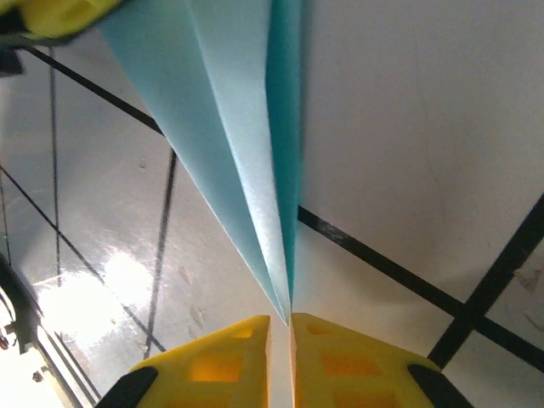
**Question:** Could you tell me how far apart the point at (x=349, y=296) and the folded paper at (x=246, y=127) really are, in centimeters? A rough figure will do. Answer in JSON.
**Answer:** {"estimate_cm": 5}

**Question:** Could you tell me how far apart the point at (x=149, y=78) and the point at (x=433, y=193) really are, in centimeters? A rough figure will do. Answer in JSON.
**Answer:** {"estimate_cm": 10}

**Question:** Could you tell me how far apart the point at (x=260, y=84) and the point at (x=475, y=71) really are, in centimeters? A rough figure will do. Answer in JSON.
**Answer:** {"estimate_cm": 5}

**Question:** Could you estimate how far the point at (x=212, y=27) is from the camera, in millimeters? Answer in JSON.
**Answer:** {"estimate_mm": 90}

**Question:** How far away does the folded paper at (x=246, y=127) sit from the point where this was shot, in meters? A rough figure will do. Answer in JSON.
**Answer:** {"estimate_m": 0.09}

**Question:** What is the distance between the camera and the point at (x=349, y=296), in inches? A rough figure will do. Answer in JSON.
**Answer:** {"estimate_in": 3}

